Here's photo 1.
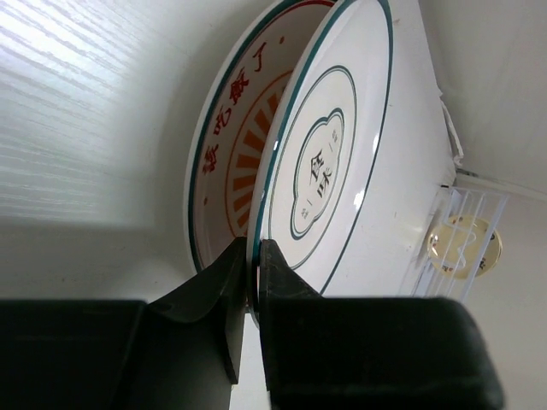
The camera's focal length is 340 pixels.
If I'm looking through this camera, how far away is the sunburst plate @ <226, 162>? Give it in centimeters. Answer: 15.1
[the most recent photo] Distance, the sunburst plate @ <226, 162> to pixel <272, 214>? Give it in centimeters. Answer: 3.6
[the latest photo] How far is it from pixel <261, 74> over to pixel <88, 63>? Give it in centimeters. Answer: 7.1
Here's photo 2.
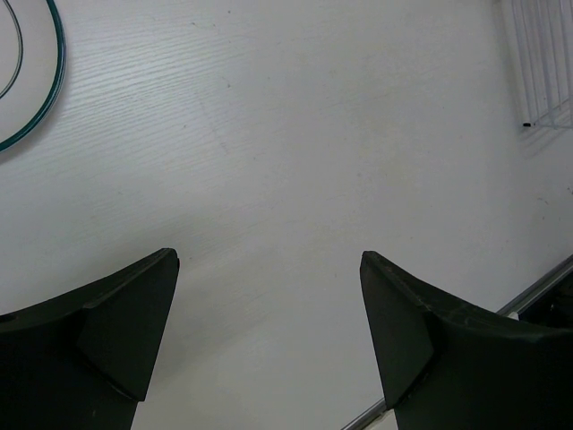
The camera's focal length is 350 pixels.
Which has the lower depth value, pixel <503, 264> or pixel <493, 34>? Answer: pixel <493, 34>
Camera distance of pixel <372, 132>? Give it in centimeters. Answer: 41.4
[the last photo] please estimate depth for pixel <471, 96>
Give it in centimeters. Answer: 48.1
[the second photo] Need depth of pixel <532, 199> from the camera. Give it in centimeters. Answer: 57.4
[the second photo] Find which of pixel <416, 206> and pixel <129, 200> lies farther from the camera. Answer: pixel <416, 206>
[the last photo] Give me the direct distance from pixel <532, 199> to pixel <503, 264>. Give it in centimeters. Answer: 12.1
